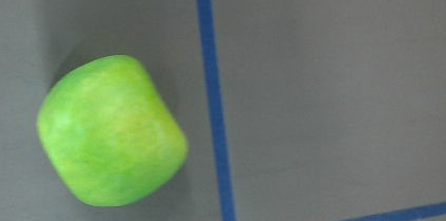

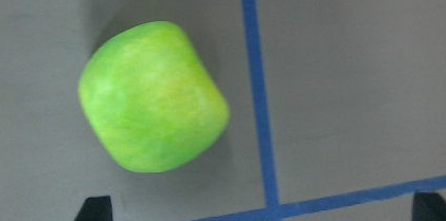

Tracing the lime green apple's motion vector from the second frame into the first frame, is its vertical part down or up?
down
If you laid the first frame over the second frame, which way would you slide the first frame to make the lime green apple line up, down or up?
up
